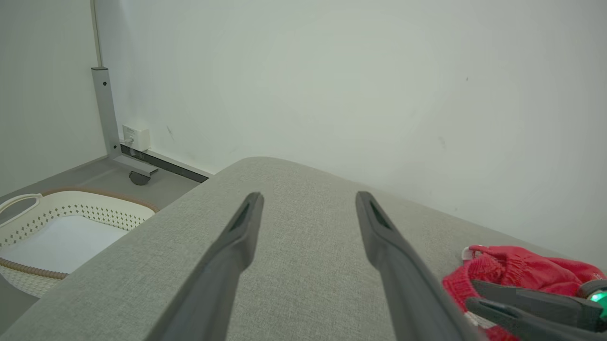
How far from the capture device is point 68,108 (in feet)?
2.146

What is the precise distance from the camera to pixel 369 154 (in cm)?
69.9

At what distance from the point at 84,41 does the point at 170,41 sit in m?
0.227

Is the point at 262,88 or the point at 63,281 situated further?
the point at 262,88

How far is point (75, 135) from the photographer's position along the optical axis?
69.8 cm

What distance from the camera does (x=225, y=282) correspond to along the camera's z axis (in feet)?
0.227

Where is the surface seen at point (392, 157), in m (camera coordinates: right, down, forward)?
(0.266, -0.016, 0.683)

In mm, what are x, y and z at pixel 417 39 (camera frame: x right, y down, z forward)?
(277, -299, 554)

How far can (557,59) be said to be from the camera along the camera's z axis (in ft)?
1.609

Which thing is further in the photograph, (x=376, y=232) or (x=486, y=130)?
(x=486, y=130)

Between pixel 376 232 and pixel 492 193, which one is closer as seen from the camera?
pixel 376 232

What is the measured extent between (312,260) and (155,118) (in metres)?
0.880

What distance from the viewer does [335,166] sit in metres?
0.745

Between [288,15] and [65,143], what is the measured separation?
75.0cm

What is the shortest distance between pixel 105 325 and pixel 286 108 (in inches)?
24.60

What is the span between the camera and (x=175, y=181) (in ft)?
2.959

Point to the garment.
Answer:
(517, 270)

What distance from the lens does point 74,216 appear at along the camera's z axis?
57.4 cm
